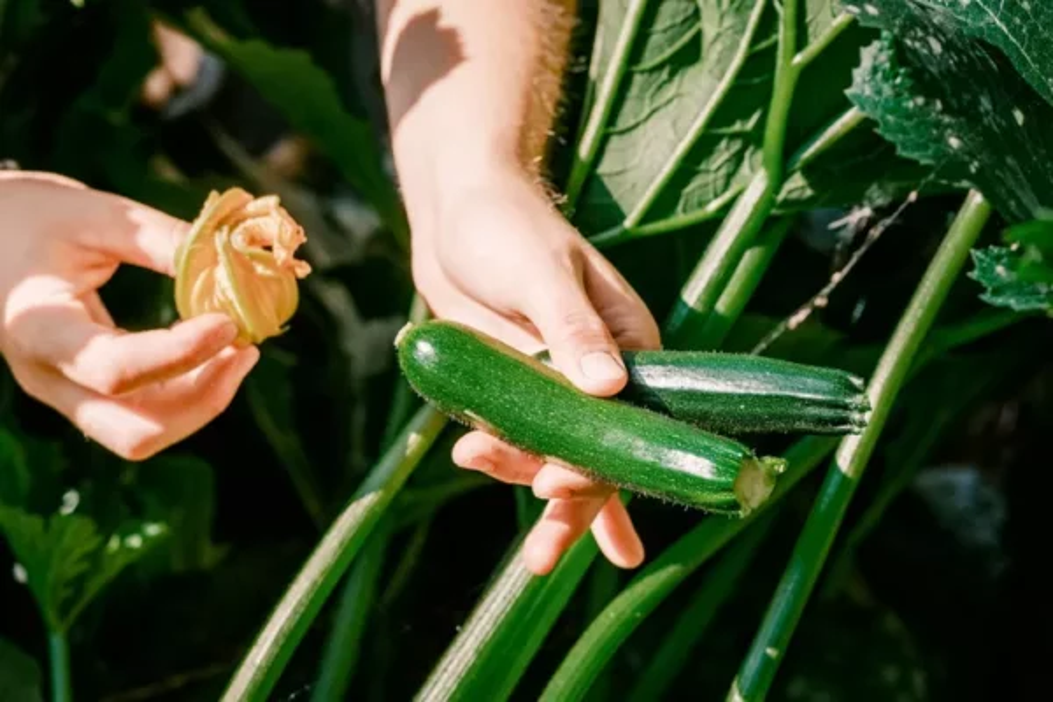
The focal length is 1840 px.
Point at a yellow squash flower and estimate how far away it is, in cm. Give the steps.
Pixel: (241, 264)
Edge pixels: (236, 188), (248, 343)
Size in the image = sqrt((248 - 236)^2 + (343 - 188)^2) = 155 px
Actual size ≈ 7.0 cm
Depth = focal length * actual size / size in the image = 1840 * 7.0 / 155 = 83.1 cm
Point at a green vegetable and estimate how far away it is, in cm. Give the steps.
Pixel: (580, 423)
Edge pixels: (397, 346), (766, 497)
Size in the image = sqrt((766 - 397)^2 + (497 - 346)^2) = 399 px
Actual size ≈ 16.7 cm
Depth = focal length * actual size / size in the image = 1840 * 16.7 / 399 = 77.0 cm
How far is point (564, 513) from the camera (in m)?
0.856
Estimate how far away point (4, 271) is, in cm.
85.5
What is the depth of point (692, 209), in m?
0.947
